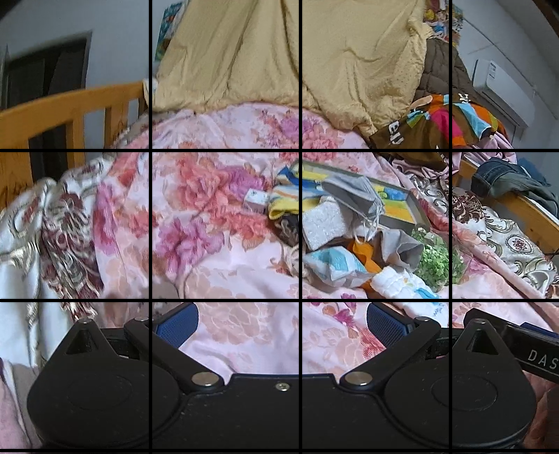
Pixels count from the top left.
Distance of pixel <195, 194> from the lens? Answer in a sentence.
From the viewpoint of this photo, pixel <195, 194> is 40.5 centimetres away.

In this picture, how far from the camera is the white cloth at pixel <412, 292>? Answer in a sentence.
The z-distance from the camera to the white cloth at pixel <412, 292> is 31.7 centimetres.

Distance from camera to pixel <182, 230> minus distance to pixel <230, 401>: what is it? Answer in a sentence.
The camera's distance to pixel <182, 230> is greater than its distance to pixel <230, 401> by 25.7 centimetres.

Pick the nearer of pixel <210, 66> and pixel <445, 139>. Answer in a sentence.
Of pixel <210, 66> and pixel <445, 139>, nearest the camera position is pixel <445, 139>.

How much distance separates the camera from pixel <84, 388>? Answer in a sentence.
The distance between the camera and pixel <84, 388> comes out to 4.3 centimetres.

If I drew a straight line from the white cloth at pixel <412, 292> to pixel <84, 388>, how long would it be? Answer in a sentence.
The direct distance between the white cloth at pixel <412, 292> and pixel <84, 388> works out to 35.5 centimetres.

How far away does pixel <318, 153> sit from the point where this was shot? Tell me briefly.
Pixel <318, 153> sits 86.6 centimetres from the camera.

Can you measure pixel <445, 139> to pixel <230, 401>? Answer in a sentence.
Taking depth into account, pixel <445, 139> and pixel <230, 401> are 98.3 centimetres apart.

